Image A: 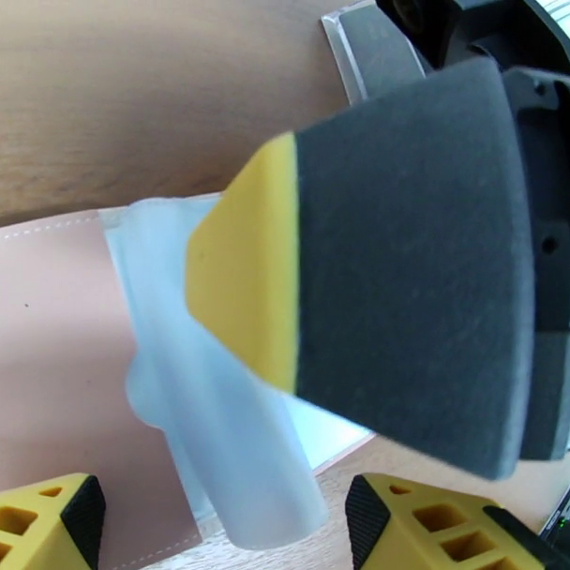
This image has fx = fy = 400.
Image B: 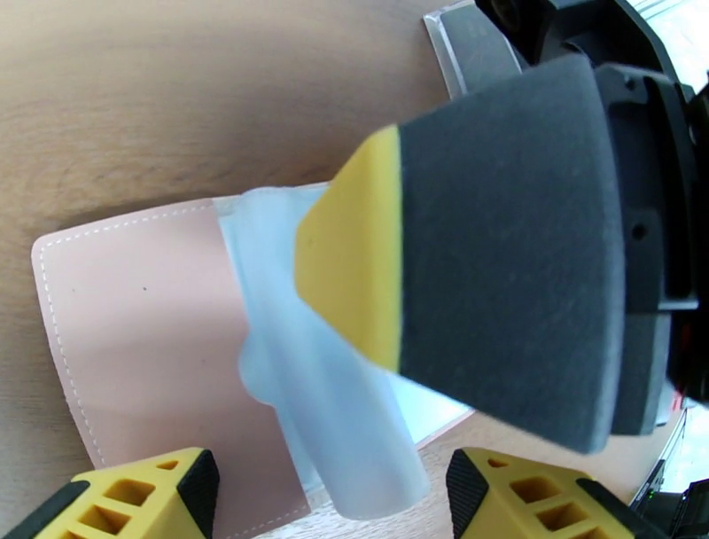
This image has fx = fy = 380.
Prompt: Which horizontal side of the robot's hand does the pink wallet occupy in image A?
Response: left

